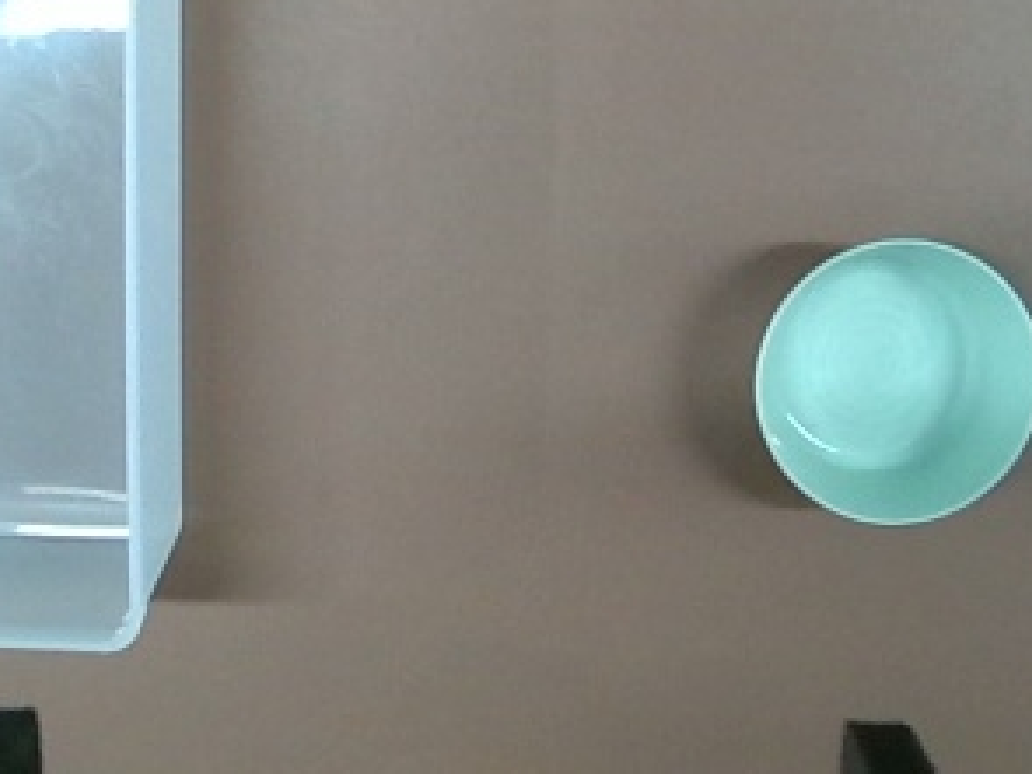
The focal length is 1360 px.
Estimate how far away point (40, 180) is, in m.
0.589
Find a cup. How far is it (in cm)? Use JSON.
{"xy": [904, 372], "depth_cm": 60.6}
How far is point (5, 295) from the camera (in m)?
0.594
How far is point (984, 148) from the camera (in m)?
0.594
